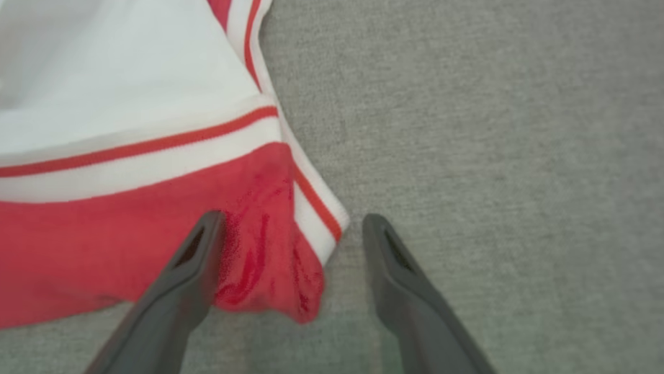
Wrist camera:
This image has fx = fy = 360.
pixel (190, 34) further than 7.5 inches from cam nope
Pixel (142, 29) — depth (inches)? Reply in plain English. Around 5.1 inches.
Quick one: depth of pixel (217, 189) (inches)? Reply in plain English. Close to 4.1 inches.
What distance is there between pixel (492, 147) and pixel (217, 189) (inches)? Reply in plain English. That's roughly 3.4 inches.
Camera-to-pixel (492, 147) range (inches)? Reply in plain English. Close to 4.6 inches.
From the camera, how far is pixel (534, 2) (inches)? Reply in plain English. Approximately 5.6 inches.
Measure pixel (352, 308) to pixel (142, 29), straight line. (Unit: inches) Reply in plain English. I'd say 5.0 inches.
